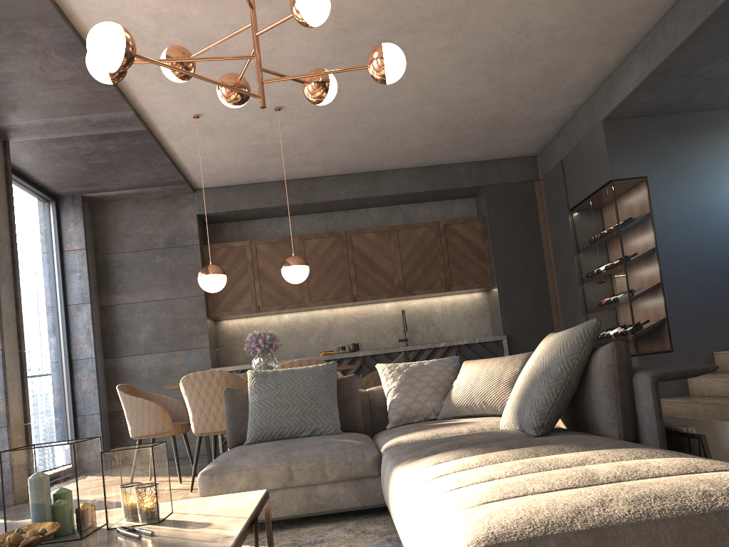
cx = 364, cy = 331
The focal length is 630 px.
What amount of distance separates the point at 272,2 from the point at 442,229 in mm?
4002

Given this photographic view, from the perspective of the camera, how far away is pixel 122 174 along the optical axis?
6.44m

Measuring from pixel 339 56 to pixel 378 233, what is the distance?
2978 mm

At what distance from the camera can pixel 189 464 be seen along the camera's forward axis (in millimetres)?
6327

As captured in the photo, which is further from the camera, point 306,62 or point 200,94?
point 200,94

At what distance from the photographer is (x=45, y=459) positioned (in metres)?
1.70

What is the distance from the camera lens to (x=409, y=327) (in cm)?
779

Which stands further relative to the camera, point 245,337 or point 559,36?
point 245,337

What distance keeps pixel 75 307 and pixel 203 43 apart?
3653mm

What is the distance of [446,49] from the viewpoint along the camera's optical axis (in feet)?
15.7

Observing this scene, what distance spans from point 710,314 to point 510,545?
5392 mm

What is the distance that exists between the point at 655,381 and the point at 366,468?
51.8 inches

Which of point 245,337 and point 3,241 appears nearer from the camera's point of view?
point 3,241

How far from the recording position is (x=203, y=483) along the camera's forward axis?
9.31 feet

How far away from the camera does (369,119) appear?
5.90 meters

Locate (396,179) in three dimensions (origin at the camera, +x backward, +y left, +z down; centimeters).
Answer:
(-743, -38, -180)

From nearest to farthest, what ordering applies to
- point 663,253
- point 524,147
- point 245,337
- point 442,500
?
point 442,500, point 663,253, point 524,147, point 245,337

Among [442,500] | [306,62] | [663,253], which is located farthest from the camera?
[663,253]

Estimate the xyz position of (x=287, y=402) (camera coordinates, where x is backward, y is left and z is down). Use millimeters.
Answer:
(-3416, 416, 389)

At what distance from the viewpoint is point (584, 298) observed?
6.68 metres

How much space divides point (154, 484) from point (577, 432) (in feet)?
4.90

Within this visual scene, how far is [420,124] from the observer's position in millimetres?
6184

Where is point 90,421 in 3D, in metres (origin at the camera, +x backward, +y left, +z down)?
(-6.73, 2.94, 0.96)
